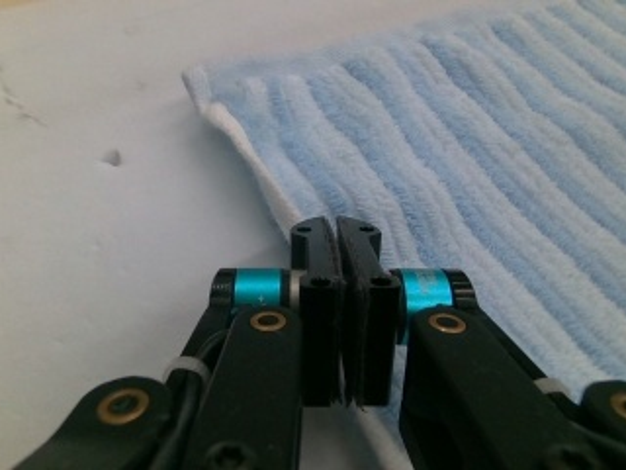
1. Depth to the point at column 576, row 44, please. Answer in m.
roughly 0.190 metres
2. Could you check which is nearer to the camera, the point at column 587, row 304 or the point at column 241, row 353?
the point at column 241, row 353
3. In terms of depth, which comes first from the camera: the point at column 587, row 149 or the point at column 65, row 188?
the point at column 65, row 188
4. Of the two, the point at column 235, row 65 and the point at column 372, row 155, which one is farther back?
the point at column 235, row 65
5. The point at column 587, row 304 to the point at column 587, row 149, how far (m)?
roughly 0.063 metres
